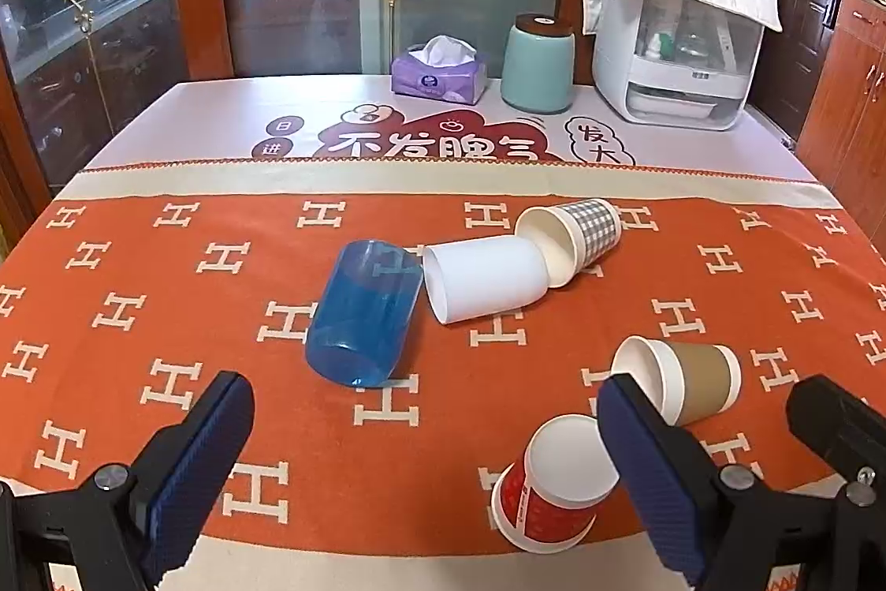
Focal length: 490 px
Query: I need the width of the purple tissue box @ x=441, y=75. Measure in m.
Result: Maybe 0.147 m.
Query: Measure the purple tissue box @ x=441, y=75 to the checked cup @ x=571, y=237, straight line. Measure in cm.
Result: About 42.7 cm, straight-line.
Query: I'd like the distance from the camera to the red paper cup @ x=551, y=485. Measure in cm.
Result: Estimated at 22.4 cm.
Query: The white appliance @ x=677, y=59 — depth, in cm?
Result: 64.5 cm, roughly.
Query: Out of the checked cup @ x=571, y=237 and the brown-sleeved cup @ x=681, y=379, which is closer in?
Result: That's the brown-sleeved cup.
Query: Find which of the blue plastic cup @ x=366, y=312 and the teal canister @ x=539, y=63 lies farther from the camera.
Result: That would be the teal canister.
